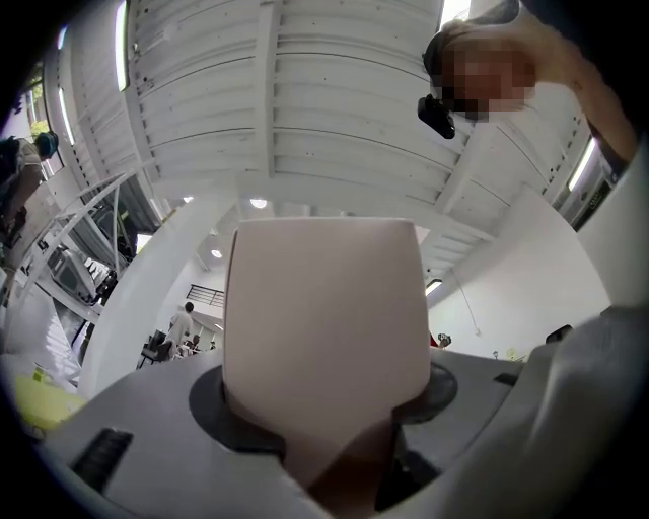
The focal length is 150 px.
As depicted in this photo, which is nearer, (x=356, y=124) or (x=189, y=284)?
(x=356, y=124)

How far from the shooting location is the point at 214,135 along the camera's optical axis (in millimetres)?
1191

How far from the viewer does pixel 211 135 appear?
1.185m

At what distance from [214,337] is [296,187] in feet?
26.631

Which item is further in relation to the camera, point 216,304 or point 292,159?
point 216,304

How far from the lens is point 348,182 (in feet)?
5.277

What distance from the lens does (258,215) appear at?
5.891 meters

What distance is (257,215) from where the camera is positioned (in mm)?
5868

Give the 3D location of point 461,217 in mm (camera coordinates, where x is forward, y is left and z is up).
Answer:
(1591, -1800, 559)

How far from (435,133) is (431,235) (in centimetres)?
119.7

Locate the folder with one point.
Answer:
(326,325)

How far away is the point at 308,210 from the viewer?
589.7 centimetres

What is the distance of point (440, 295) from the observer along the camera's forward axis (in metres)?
2.731

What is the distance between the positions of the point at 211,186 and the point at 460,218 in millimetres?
2912

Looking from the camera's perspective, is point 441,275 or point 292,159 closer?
point 292,159

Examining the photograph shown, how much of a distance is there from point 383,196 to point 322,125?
0.955m

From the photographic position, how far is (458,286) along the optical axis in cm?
230.7

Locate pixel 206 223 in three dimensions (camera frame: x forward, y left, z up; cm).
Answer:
(111.9, 103.6, 31.5)
